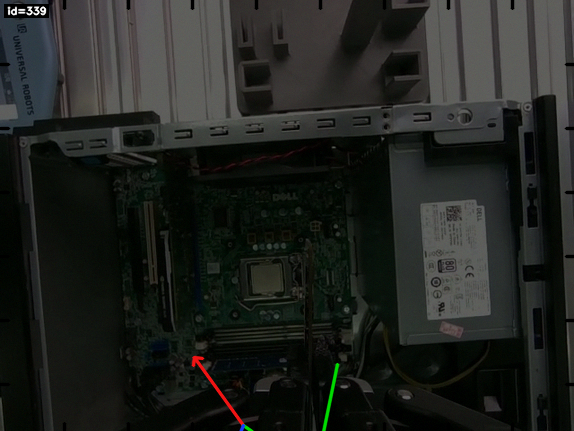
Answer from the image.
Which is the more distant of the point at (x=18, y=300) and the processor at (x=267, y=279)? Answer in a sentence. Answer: Of the point at (x=18, y=300) and the processor at (x=267, y=279), the one with the larger depth is the processor at (x=267, y=279).
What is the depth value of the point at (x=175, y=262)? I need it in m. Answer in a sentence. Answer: The depth at the point at (x=175, y=262) is 0.309 m.
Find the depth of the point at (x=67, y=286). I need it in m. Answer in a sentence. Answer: Measured from the camera, the point at (x=67, y=286) is 0.269 m away.
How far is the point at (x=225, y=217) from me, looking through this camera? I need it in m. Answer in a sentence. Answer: From the look of it, the point at (x=225, y=217) is 0.375 m from the camera.
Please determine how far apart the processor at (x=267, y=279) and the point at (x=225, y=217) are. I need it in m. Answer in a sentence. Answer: The segment joining the processor at (x=267, y=279) and the point at (x=225, y=217) has a length of 0.079 m.
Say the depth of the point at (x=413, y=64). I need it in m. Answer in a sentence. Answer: Measured from the camera, the point at (x=413, y=64) is 0.350 m away.
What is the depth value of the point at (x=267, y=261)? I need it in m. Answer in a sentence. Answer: The point at (x=267, y=261) is at a depth of 0.372 m.
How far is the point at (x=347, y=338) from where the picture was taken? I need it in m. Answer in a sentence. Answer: From the viewpoint of this photo, the point at (x=347, y=338) is 0.369 m away.
